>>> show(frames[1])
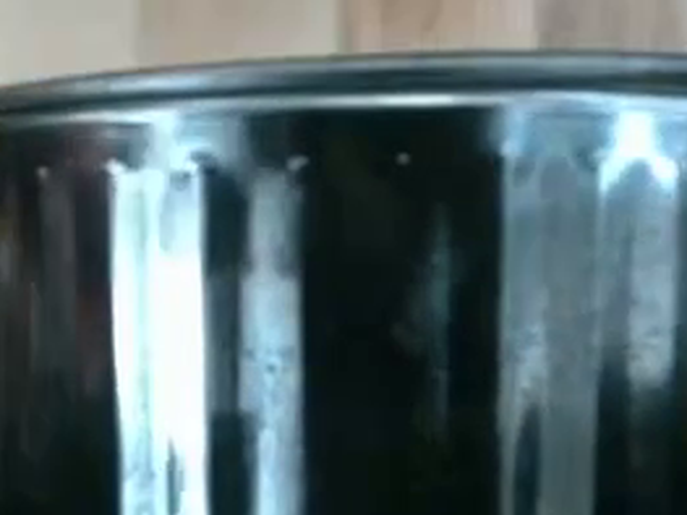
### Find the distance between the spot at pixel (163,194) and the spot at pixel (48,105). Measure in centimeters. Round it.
They're about 1 cm apart.

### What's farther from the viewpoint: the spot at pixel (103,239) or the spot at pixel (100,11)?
the spot at pixel (100,11)

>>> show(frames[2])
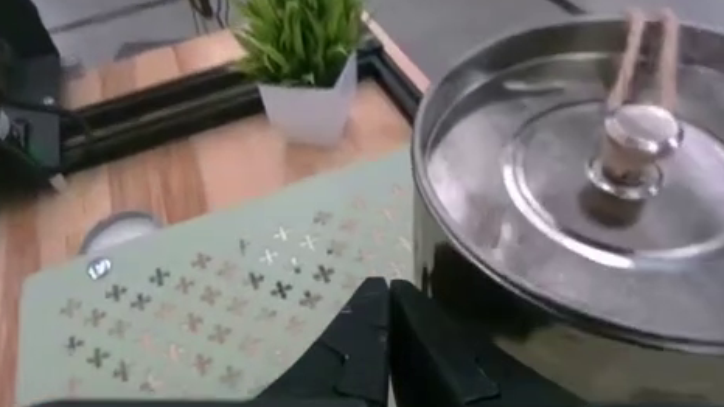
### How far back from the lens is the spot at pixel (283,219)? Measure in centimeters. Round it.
20 cm.

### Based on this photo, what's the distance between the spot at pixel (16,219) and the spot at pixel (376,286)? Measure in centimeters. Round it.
44 cm or so.

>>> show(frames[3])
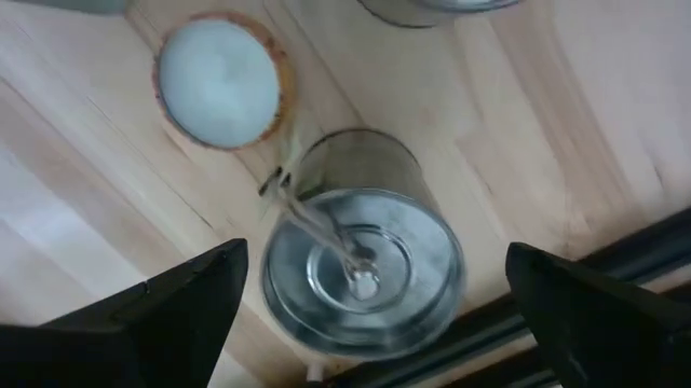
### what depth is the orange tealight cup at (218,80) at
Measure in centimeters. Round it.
Estimated at 16 cm.

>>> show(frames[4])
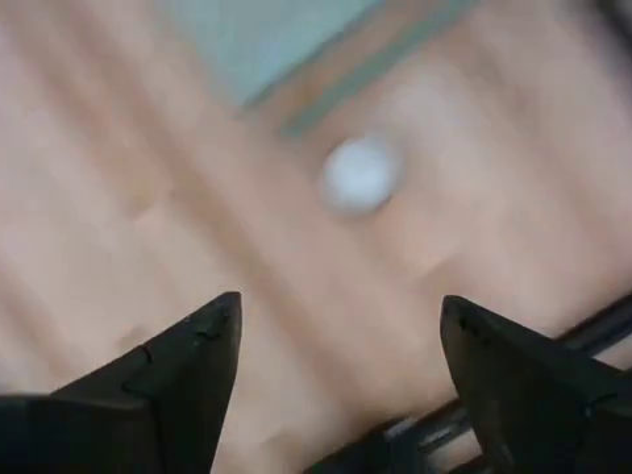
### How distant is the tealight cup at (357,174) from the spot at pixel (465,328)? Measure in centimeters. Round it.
Close to 25 cm.

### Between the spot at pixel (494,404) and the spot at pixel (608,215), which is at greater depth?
The spot at pixel (608,215) is further.

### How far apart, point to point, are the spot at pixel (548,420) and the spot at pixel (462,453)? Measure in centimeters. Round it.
Looks like 34 cm.

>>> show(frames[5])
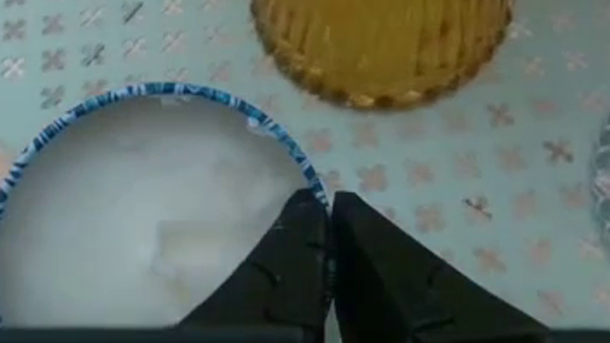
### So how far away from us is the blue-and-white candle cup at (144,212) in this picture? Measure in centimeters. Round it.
Maybe 12 cm.

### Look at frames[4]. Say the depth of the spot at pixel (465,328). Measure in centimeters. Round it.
About 9 cm from the camera.

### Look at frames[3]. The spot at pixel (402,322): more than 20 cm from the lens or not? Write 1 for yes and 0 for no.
0

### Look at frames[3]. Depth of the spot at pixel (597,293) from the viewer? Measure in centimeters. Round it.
Roughly 7 cm from the viewpoint.

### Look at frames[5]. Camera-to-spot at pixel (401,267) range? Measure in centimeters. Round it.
Maybe 8 cm.

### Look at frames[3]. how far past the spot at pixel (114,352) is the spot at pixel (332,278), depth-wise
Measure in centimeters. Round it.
Close to 8 cm.

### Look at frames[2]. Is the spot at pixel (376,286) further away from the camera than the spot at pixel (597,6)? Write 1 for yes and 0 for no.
0

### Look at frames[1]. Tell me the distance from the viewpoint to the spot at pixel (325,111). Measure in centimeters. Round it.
The depth is 6 cm.

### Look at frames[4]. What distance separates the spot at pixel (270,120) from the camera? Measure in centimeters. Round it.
It's about 37 cm away.

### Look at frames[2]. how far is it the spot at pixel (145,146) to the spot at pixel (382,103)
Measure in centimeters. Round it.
That's roughly 23 cm.

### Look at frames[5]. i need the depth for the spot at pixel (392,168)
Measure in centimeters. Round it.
The camera is 14 cm from the spot at pixel (392,168).

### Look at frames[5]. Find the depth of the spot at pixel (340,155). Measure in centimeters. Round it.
14 cm.

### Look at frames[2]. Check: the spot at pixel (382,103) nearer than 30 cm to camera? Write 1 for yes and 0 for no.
0

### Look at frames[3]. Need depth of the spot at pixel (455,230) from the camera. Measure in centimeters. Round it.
Looks like 22 cm.

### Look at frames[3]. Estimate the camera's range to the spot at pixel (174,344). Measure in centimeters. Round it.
Estimated at 7 cm.

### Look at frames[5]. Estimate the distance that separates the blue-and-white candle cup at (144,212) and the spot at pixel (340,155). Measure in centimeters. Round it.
Estimated: 5 cm.

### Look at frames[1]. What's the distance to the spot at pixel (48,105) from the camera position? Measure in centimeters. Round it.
The camera is 6 cm from the spot at pixel (48,105).

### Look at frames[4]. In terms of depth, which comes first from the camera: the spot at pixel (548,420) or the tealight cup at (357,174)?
The spot at pixel (548,420) is nearer.

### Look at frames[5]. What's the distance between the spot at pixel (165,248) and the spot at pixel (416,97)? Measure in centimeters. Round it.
Straight line: 7 cm.

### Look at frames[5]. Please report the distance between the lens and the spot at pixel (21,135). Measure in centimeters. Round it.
14 cm.

